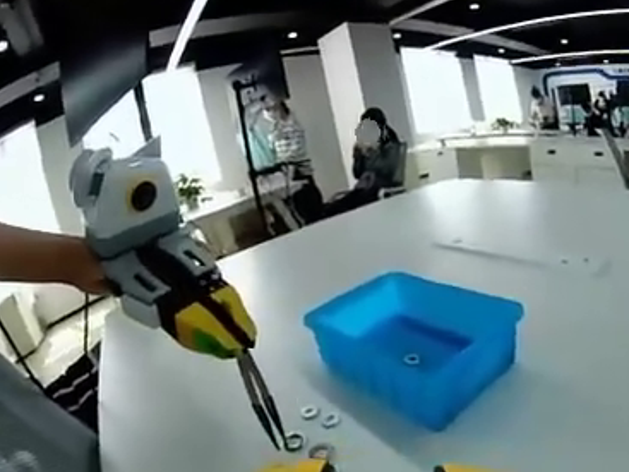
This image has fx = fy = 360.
* **camera range to point column 305, row 424:** 0.261m
* **point column 415, row 333-point column 609, row 193 closer to camera:** Point column 415, row 333
* **proximity winner point column 576, row 74 vs point column 151, row 189:** Point column 151, row 189
* **viewer distance to point column 427, row 93:** 4.889m
* **lens-to-point column 580, row 429 distance:** 0.165m
